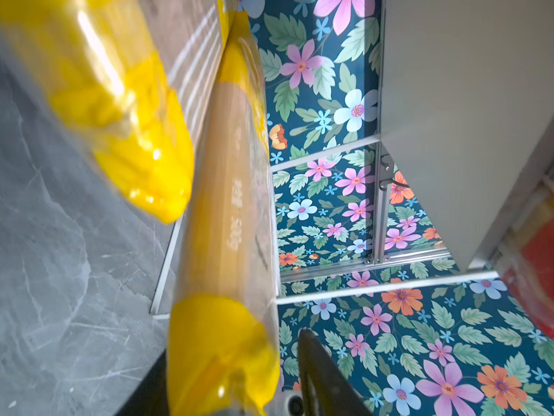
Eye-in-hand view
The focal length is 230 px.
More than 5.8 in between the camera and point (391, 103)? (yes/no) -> yes
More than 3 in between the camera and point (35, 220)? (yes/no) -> yes
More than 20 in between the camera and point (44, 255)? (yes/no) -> no
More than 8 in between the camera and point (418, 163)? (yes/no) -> yes
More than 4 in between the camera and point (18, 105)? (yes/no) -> yes
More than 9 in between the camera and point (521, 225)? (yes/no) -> no
